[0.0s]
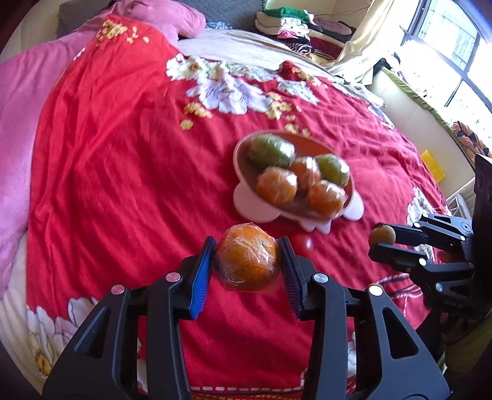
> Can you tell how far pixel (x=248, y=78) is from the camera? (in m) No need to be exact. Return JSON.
{"value_m": 0.37}
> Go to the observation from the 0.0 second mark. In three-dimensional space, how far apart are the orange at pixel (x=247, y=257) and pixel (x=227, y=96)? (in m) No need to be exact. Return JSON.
{"value_m": 0.28}
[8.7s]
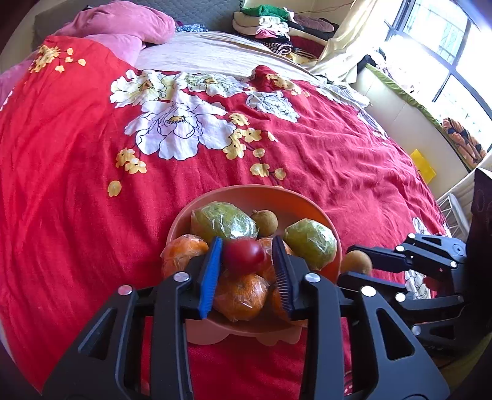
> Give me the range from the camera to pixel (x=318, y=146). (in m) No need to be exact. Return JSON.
{"value_m": 0.28}
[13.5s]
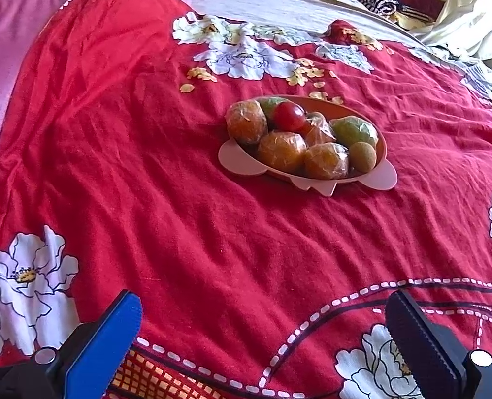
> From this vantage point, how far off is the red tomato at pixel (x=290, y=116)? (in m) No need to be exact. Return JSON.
{"value_m": 0.26}
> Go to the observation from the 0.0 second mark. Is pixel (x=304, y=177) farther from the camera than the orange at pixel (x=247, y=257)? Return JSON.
{"value": true}
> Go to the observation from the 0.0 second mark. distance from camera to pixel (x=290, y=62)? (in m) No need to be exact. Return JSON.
{"value_m": 0.46}
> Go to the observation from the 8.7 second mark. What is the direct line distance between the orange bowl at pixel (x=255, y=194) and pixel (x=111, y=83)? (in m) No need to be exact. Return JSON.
{"value_m": 0.32}
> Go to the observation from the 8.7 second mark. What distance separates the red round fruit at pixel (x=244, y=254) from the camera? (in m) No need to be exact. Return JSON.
{"value_m": 0.12}
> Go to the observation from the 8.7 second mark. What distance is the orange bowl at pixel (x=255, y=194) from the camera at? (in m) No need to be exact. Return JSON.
{"value_m": 0.19}
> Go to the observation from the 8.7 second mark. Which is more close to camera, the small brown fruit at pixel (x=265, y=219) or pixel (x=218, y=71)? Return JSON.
{"value": "small brown fruit at pixel (x=265, y=219)"}
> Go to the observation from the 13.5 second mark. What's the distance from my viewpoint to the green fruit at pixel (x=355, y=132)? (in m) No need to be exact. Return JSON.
{"value_m": 0.27}
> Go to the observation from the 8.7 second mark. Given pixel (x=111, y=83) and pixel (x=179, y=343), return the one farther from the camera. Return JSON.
{"value": "pixel (x=111, y=83)"}
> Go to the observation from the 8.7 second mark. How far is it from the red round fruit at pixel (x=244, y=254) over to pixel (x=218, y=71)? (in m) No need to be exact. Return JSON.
{"value_m": 0.50}
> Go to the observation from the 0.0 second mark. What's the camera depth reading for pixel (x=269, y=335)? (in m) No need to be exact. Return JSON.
{"value_m": 0.12}
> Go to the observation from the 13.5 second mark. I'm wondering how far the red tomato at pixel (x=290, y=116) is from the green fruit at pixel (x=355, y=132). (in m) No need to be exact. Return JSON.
{"value_m": 0.06}
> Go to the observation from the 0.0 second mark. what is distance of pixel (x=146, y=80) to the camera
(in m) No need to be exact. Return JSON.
{"value_m": 0.26}
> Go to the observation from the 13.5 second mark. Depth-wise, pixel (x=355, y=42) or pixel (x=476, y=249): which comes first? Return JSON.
{"value": "pixel (x=476, y=249)"}
